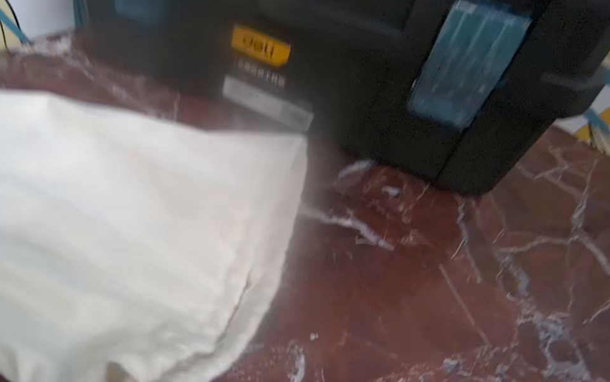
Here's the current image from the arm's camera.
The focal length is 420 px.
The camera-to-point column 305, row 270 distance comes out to 31 centimetres.
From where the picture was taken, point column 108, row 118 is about 23 centimetres away.
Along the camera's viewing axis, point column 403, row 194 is 39 centimetres out.
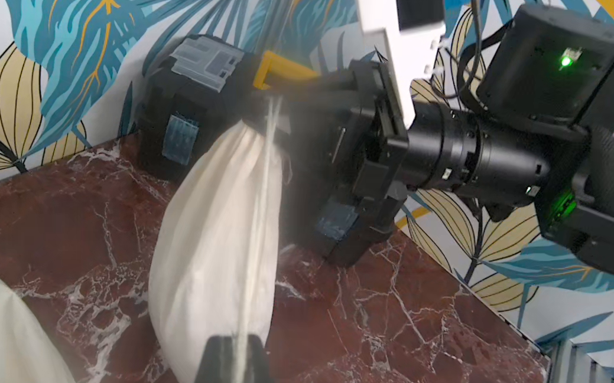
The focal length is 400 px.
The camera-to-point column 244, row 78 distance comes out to 60 centimetres.
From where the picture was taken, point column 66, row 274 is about 48 centimetres away.
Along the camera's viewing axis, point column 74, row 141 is 60 centimetres out.
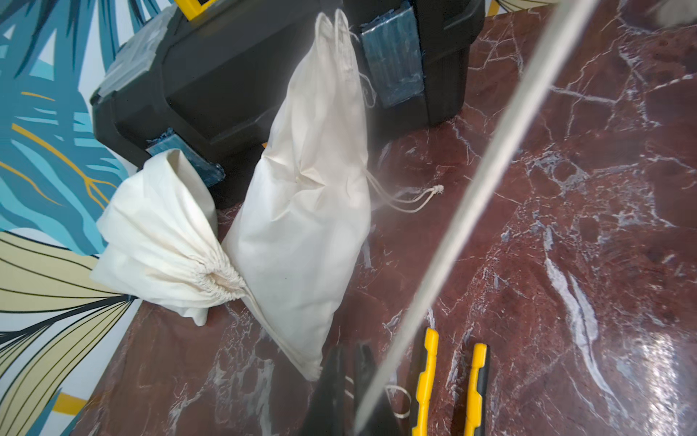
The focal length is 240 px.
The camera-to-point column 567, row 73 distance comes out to 28 centimetres.
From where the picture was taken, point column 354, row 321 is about 25 centimetres away.
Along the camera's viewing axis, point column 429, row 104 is 28 centimetres out.
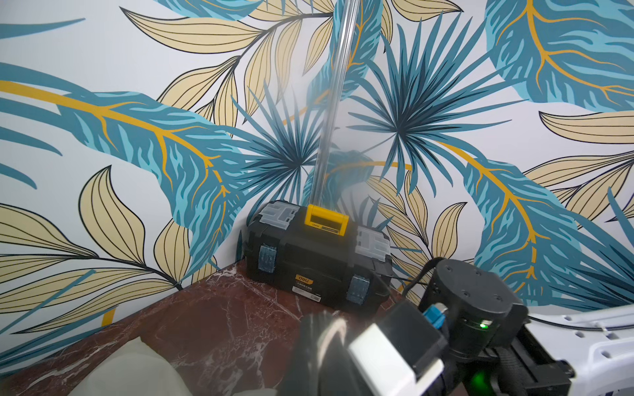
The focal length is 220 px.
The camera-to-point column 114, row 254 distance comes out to 46 centimetres.
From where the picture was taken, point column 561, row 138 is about 48 centimetres away.
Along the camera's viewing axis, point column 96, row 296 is 46 centimetres out.
